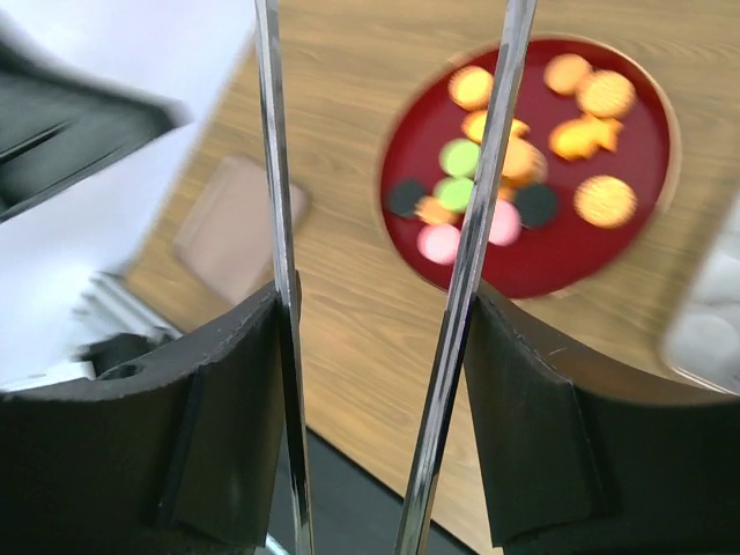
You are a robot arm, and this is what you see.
**Could you estimate how far the spot at (614, 49) is from the camera? Answer in inches.**
18.6 inches

**Quick one: depth of the spot at (39, 230)? Answer in inches.**
25.3 inches

**Does the camera see the spot at (476, 519) from a shorter distance than the spot at (51, 235)? Reply YES or NO.**
YES

**Estimate depth: the spot at (641, 81). Answer in inches.**
17.9 inches

**Identify the one closer to the camera: the spot at (369, 207) or the spot at (497, 402).**
the spot at (497, 402)

**how far is the spot at (39, 230) from the spot at (497, 402) in real life
Answer in inches.**
29.8 inches

